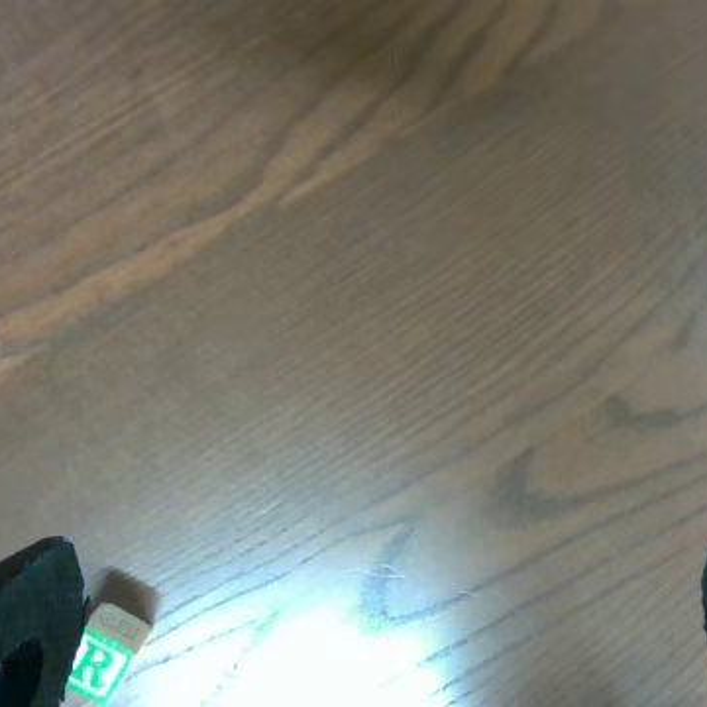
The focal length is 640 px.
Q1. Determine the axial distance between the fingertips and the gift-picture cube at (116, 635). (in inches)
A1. 5.9 inches ahead.

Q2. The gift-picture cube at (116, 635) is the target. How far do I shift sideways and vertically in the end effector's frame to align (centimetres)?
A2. It's 13.0 centimetres to the left and 18.2 centimetres down in the gripper's frame.

